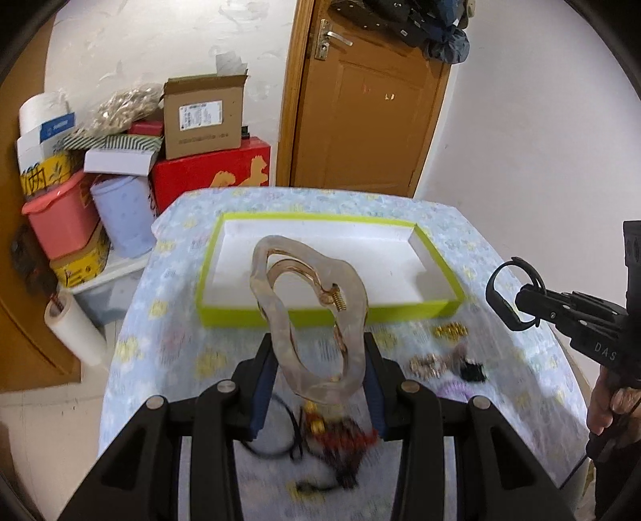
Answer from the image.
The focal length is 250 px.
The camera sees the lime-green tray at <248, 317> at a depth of twenty-one centimetres.
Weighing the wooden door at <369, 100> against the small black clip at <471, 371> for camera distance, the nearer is the small black clip.
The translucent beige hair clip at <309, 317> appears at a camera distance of twenty-two centimetres.
